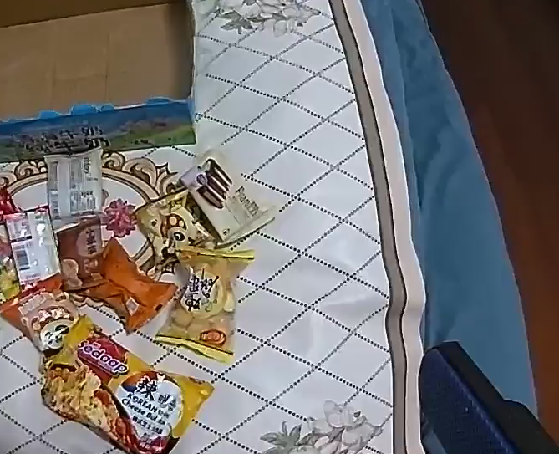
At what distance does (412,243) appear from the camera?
2.012ft

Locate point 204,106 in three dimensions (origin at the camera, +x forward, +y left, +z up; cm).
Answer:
(63.0, 9.3, 15.1)

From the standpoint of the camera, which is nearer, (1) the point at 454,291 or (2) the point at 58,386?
(2) the point at 58,386

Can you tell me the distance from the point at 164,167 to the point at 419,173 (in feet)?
1.495

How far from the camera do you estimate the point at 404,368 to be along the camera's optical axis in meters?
0.577

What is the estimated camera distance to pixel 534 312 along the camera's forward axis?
4.277 feet

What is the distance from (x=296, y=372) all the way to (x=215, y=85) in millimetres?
365

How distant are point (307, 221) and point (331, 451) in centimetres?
26.1

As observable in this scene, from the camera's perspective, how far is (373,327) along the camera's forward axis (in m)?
0.574

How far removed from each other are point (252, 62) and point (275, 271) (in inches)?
10.96

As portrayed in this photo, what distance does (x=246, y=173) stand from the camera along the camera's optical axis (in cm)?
59.9

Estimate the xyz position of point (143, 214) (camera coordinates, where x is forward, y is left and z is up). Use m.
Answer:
(0.585, 0.158, 0.014)

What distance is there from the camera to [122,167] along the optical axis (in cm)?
61.9

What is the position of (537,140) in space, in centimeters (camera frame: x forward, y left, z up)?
(157.6, -88.6, 27.5)

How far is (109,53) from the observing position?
664mm

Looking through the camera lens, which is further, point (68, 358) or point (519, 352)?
point (519, 352)

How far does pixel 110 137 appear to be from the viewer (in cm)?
58.9

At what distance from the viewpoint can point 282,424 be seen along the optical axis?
0.523 meters

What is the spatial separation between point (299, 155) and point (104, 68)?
0.981 ft

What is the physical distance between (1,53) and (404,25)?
79.5cm

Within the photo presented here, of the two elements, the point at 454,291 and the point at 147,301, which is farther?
the point at 454,291
